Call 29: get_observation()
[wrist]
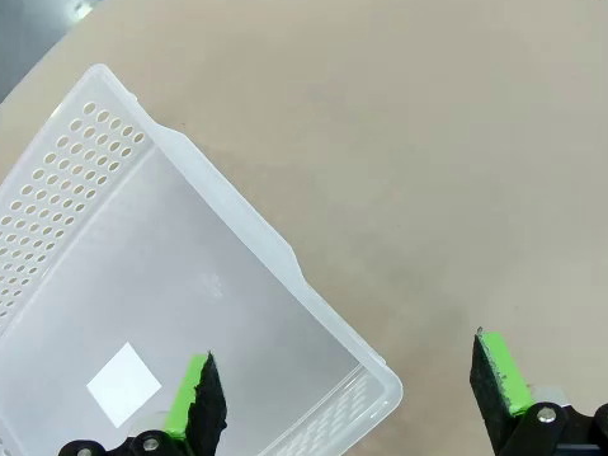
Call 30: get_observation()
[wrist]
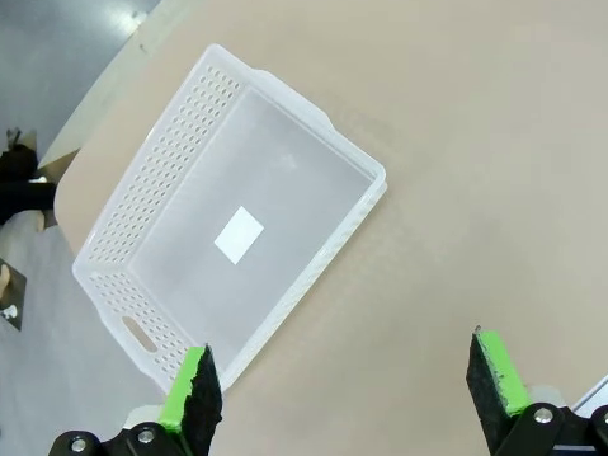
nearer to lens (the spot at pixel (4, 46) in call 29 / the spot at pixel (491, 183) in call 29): spot at pixel (491, 183) in call 29
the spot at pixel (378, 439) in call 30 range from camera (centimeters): 40.7
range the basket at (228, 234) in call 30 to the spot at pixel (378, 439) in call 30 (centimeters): 25.6
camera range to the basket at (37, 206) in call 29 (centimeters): 23.8
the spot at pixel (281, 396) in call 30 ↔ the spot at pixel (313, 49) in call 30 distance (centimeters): 35.4
